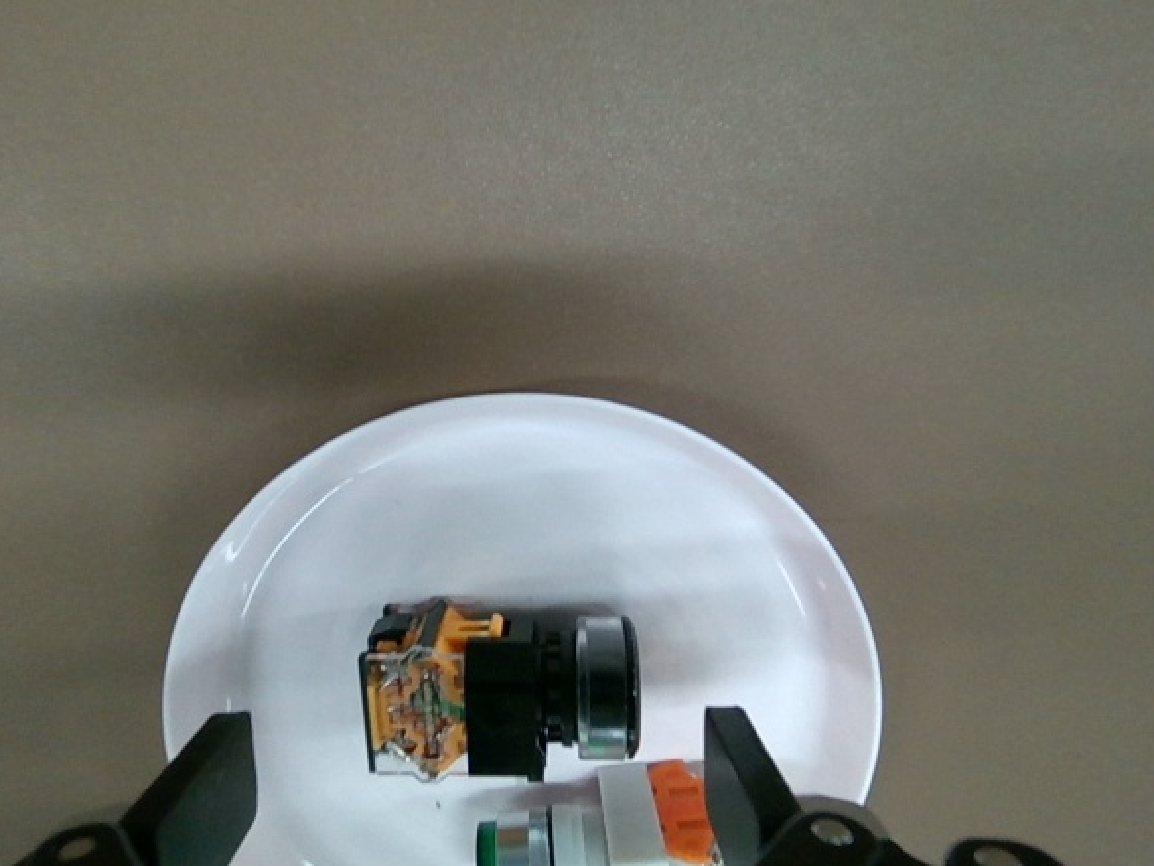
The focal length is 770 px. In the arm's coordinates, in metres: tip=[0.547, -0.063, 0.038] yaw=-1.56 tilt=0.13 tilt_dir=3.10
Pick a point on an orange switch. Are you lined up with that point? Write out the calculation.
Orange switch: pixel (496, 695)
Where the gripper would land: (483, 678)
Offset right in the picture ≈ 0.003 m
Offset up in the picture ≈ -0.004 m
Picture right, in the arm's axes = (cos(yaw), sin(yaw)) = (cos(-1.56), sin(-1.56)) = (0.011, -1.000)
Picture up, in the arm's axes = (-sin(yaw), cos(yaw)) = (1.000, 0.011)
Move = offset right * picture right + offset up * picture up = 0.003 * (0.011, -1.000) + (-0.004) * (1.000, 0.011) = (-0.004, -0.003) m
Target = tip + move = (0.547, -0.063) + (-0.004, -0.003) = (0.543, -0.066) m
Length of the move = sqrt((-0.004)^2 + (-0.003)^2) = 0.005 m
Lined up (within 0.02 m)? 0.005 < 0.02, so yes
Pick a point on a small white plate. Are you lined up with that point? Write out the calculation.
Small white plate: pixel (486, 494)
Where the gripper would land: (483, 678)
Offset right in the picture ≈ 0.000 m
Offset up in the picture ≈ 0.038 m
Picture right, in the arm's axes = (cos(yaw), sin(yaw)) = (cos(-1.56), sin(-1.56)) = (0.011, -1.000)
Picture up, in the arm's axes = (-sin(yaw), cos(yaw)) = (1.000, 0.011)
Move = offset right * picture right + offset up * picture up = 0.000 * (0.011, -1.000) + 0.038 * (1.000, 0.011) = (0.038, 0.000) m
Target = tip + move = (0.547, -0.063) + (0.038, 0.000) = (0.585, -0.063) m
Length of the move = sqrt(0.038^2 + 0.000^2) = 0.038 m
Lined up (within 0.02 m)? 0.038 >= 0.02, so no
